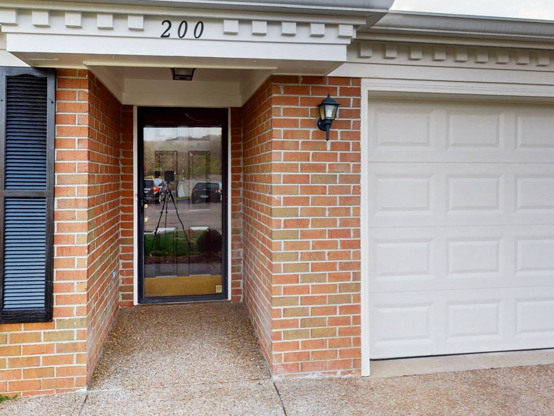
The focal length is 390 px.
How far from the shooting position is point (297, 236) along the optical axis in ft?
10.2

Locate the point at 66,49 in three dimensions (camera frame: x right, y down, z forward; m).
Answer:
(-1.35, -1.01, 2.31)

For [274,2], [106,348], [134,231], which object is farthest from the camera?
[134,231]

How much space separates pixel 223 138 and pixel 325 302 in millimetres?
2342

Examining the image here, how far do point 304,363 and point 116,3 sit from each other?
9.53ft

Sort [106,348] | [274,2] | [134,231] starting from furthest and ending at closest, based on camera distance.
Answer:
[134,231] → [106,348] → [274,2]

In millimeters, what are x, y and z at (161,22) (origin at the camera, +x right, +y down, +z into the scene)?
(-754, -1204, 2371)

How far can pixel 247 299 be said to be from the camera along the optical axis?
4.30 m

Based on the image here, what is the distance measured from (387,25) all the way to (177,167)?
278 centimetres

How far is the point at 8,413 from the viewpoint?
2643 mm

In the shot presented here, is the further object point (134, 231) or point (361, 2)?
point (134, 231)

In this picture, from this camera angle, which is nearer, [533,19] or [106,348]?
[533,19]

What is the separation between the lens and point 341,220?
317 cm

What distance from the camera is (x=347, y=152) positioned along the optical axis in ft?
10.3

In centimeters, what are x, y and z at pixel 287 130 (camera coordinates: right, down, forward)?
(6, -62, 301)

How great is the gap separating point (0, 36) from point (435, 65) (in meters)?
3.32

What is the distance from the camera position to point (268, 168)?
3123 millimetres

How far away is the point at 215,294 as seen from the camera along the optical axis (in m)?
4.78

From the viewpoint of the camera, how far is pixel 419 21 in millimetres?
2913

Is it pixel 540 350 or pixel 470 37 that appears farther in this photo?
pixel 540 350

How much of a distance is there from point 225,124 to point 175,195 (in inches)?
40.8

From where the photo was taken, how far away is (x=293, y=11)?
97.1 inches

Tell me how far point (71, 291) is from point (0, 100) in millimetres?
1474
